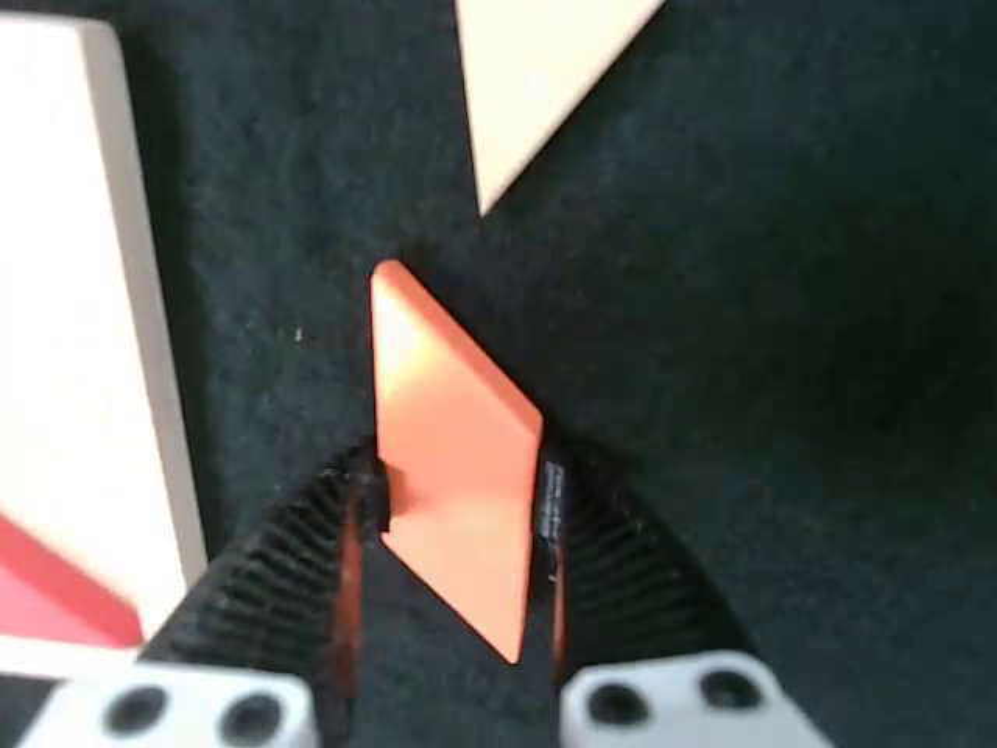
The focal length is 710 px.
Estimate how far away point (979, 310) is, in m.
0.103
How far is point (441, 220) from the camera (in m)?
0.101
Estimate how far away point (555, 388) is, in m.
0.113
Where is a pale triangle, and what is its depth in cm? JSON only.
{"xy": [538, 80], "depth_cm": 8.5}
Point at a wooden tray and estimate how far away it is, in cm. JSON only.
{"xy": [78, 312], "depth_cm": 11.0}
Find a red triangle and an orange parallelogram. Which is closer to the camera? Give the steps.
Red triangle: pixel (39, 599), depth ~ 13.1 cm
Orange parallelogram: pixel (454, 398), depth ~ 10.7 cm
Comparison: 10.7 < 13.1
Closer to the camera: orange parallelogram
